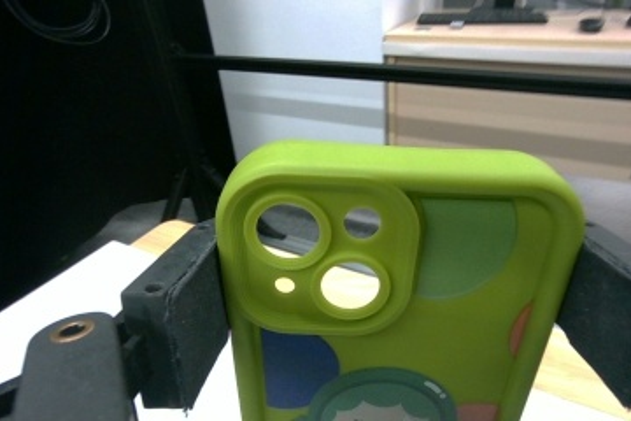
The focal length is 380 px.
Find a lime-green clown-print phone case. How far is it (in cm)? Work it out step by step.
Position in the image: (391, 320)
Edges: (223, 280), (567, 280)
Apparent size = 567 − 223 = 344 px
Physical size ≈ 7.4 cm
Depth = focal length × physical size / apparent size = 380 × 7.4 / 344 = 8.2 cm
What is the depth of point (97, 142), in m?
1.32
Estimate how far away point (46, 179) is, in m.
1.21
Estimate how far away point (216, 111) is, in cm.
143.7
